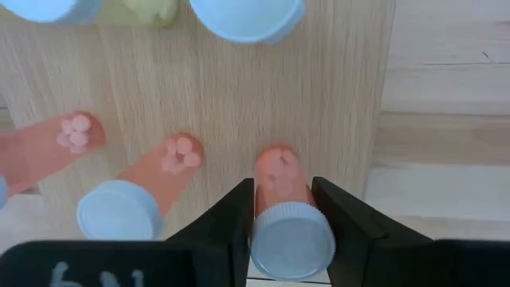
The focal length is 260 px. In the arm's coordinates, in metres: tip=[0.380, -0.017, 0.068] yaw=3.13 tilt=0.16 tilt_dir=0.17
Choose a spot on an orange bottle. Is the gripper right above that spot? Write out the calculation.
Orange bottle: pixel (291, 238)
Where the gripper would land: (282, 189)
Error right in the picture: about 0.005 m
Error up in the picture: about 0.005 m, after correcting for the viewing angle (in raw pixels, the point is below the landing spot)
Picture right, in the arm's axes = (cos(yaw), sin(yaw)) = (cos(3.13), sin(3.13)) = (-1.000, 0.012)
Picture up, in the arm's axes = (-sin(yaw), cos(yaw)) = (-0.012, -1.000)
Move = error right * picture right + error up * picture up = 0.005 * (-1.000, 0.012) + 0.005 * (-0.012, -1.000) = (-0.005, -0.005) m
New position = tip + move = (0.380, -0.017) + (-0.005, -0.005) = (0.375, -0.022) m
Length of the move = sqrt((-0.005)^2 + (-0.005)^2) = 0.007 m
Lined up (within 0.02 m)? 0.007 < 0.02, so yes
